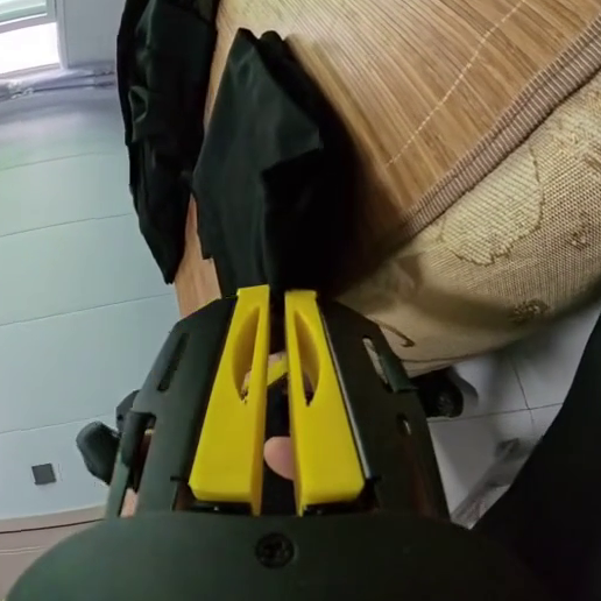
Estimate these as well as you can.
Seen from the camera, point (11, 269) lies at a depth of 5.1 feet.
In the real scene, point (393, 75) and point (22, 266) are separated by 7.6 feet, point to point.
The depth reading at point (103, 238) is 6.2 feet.
